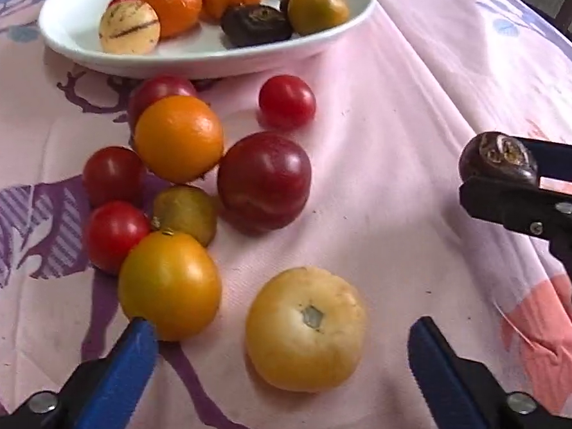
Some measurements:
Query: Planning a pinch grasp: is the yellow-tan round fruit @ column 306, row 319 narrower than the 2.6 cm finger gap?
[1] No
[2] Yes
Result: 1
